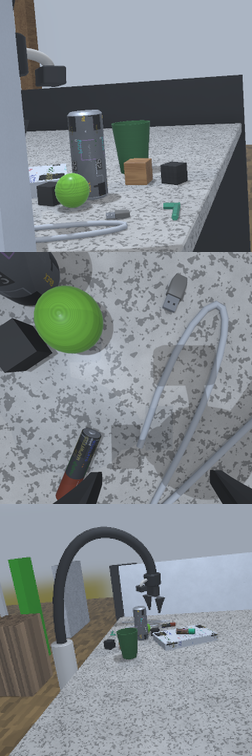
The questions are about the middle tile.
**For alignment with the cube, is a rightward move of the end effector required? Answer yes or no.**
no

**quick one: wrist camera frame, up or down for the fingers to point at the cube**
Up, toward the cube.

**How much up or down, in gripper terms, separates the jaws' aim from the ball?**
Should be 9.8 centimeters up.

